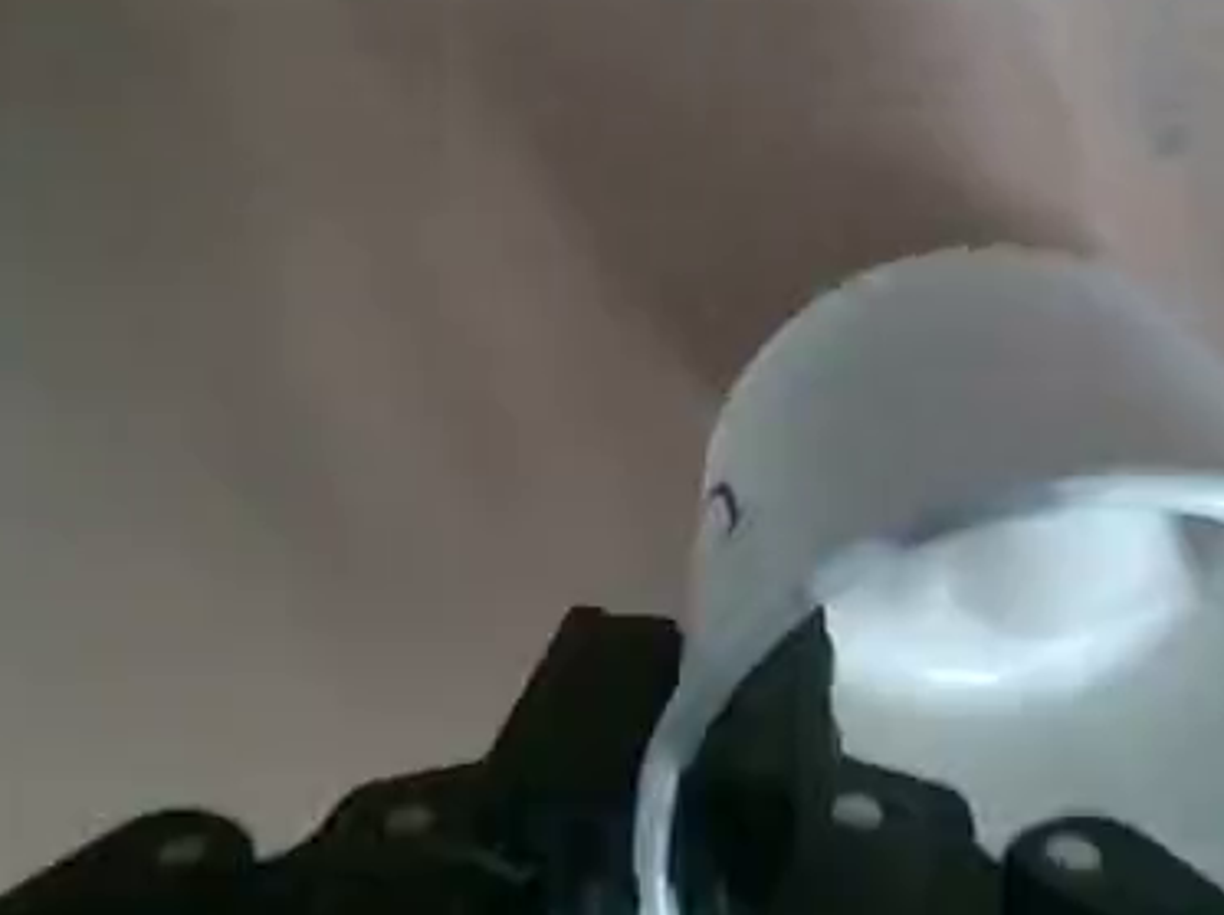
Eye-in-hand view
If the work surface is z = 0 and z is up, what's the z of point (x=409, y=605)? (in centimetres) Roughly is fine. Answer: 0 centimetres
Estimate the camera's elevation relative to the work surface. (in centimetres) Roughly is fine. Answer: 23 centimetres
